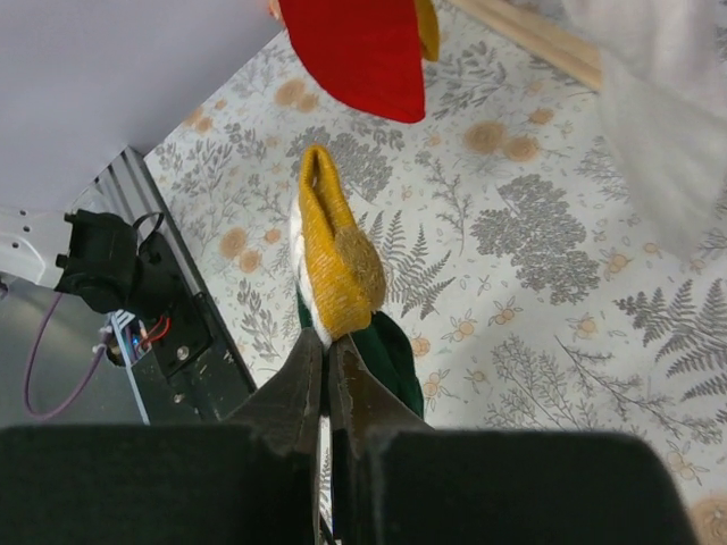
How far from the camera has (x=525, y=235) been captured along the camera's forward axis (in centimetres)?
44.4

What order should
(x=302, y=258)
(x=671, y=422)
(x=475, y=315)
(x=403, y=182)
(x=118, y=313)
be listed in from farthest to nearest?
(x=118, y=313) > (x=403, y=182) > (x=475, y=315) > (x=671, y=422) > (x=302, y=258)

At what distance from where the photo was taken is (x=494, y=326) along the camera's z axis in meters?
0.423

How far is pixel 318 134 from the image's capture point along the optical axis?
1.944 feet

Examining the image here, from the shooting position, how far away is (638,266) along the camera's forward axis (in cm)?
39.9

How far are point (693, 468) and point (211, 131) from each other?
64.1cm

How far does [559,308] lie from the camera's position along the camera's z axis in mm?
409

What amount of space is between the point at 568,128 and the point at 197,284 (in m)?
0.427

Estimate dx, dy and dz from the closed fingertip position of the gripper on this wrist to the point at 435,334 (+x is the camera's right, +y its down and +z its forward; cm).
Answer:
(7.4, 3.5, 29.1)

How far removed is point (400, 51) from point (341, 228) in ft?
0.703

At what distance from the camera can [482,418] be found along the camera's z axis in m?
0.398

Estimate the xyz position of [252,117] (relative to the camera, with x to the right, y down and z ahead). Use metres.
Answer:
(-0.150, -0.209, 0.653)

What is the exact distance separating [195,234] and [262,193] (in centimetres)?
10.3

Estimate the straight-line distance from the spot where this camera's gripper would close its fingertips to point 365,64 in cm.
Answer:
22.0

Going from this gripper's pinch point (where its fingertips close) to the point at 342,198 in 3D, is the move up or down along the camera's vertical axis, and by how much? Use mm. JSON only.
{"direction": "up", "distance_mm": 41}

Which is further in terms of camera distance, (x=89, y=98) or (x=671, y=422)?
(x=89, y=98)

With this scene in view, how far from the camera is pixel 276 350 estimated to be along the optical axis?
49.7 centimetres

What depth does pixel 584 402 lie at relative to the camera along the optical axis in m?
0.376

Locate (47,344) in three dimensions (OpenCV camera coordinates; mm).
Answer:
(-434, 99, 640)

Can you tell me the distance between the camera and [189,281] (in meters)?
0.578

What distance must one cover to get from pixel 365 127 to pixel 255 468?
562 mm

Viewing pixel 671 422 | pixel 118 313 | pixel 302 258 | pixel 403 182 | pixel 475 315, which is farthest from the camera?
pixel 118 313

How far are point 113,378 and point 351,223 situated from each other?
54.3 centimetres

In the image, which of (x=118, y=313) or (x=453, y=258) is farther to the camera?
(x=118, y=313)

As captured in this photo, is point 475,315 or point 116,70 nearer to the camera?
point 475,315

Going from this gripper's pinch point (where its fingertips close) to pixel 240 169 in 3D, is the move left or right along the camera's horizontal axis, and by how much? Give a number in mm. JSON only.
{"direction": "left", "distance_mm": 148}

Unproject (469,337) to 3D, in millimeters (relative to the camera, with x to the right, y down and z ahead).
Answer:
(90, 56, 428)
